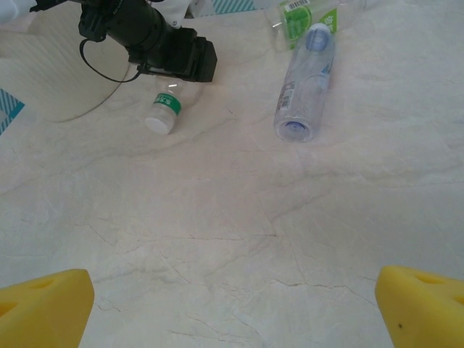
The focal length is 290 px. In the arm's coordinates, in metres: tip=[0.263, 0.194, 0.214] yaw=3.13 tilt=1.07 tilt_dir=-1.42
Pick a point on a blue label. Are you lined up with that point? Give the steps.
Blue label: pixel (304, 80)
Going straight down, the gripper lands at: (297, 333)
Error right in the picture ≈ 0.049 m
Error up in the picture ≈ 0.259 m
Picture right, in the arm's axes = (cos(yaw), sin(yaw)) = (cos(3.13), sin(3.13)) = (-1.000, 0.012)
Picture up, in the arm's axes = (-sin(yaw), cos(yaw)) = (-0.012, -1.000)
Move = error right × picture right + error up × picture up = 0.049 × (-1.000, 0.012) + 0.259 × (-0.012, -1.000) = (-0.052, -0.258) m
New position = tip + move = (0.263, 0.194) + (-0.052, -0.258) = (0.211, -0.064) m
Distance to move = √((-0.052)² + (-0.258)²) = 0.263 m
Lined up (within 0.02 m)? 0.263 ≥ 0.02, so no
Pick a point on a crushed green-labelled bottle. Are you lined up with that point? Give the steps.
Crushed green-labelled bottle: pixel (301, 17)
Going straight down, the gripper lands at: (297, 333)
Error right in the picture ≈ 0.064 m
Error up in the picture ≈ 0.388 m
Picture right, in the arm's axes = (cos(yaw), sin(yaw)) = (cos(3.13), sin(3.13)) = (-1.000, 0.012)
Picture up, in the arm's axes = (-sin(yaw), cos(yaw)) = (-0.012, -1.000)
Move = error right × picture right + error up × picture up = 0.064 × (-1.000, 0.012) + 0.388 × (-0.012, -1.000) = (-0.069, -0.387) m
New position = tip + move = (0.263, 0.194) + (-0.069, -0.387) = (0.194, -0.193) m
Distance to move = √((-0.069)² + (-0.387)²) = 0.393 m
Lined up (within 0.02 m)? 0.393 ≥ 0.02, so no
